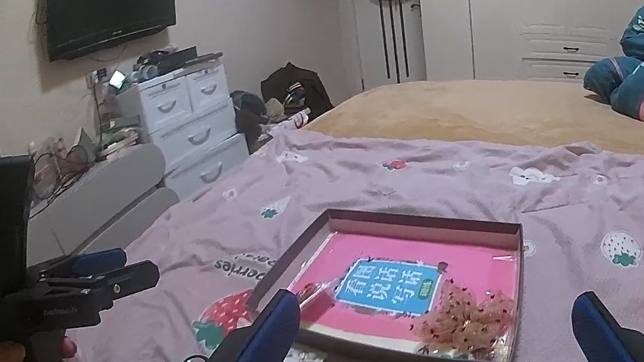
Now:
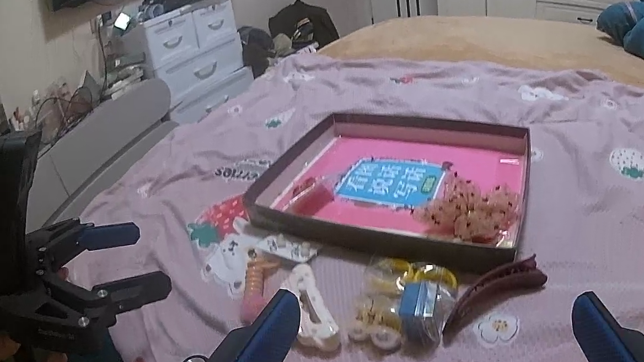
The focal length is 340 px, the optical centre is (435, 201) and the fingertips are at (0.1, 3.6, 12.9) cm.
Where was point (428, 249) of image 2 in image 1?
out of view
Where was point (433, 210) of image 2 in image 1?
[431, 323]
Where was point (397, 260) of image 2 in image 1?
out of view
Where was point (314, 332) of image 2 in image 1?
out of view
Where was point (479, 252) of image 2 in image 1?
out of view
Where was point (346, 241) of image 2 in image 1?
[350, 351]
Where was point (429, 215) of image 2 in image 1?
[428, 329]
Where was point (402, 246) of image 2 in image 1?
[404, 361]
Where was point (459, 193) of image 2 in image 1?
[455, 301]
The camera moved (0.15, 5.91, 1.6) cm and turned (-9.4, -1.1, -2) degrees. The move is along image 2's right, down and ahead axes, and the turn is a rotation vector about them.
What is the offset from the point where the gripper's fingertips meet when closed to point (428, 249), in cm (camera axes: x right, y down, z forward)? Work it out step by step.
Match in image 1: out of view, so can't triangulate
Depth ≈ 29.2 cm
Right of the camera = (x − centre x) × depth / focal length = (428 − 435) × 29.2 / 340 = -0.6 cm
Down from the camera = (y − centre y) × depth / focal length = (249 − 201) × 29.2 / 340 = 4.1 cm
Offset = (right, down, depth) − fingertips = (-0.6, 4.1, 29.2) − (0.1, 3.6, 12.9) = (-0.7, 0.5, 16.3) cm
Between the fingers? no
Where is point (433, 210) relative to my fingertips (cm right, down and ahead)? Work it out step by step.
Match in image 1: (431, 323)
Lens distortion: too large to triangulate
Depth ≈ 33.0 cm
Right of the camera = (x − centre x) × depth / focal length = (433 − 435) × 33.0 / 340 = -0.2 cm
Down from the camera = (y − centre y) × depth / focal length = (210 − 201) × 33.0 / 340 = 0.9 cm
Offset = (right, down, depth) − fingertips = (-0.2, 0.9, 33.0) − (0.1, 3.6, 12.9) = (-0.3, -2.7, 20.1) cm
Between the fingers? no
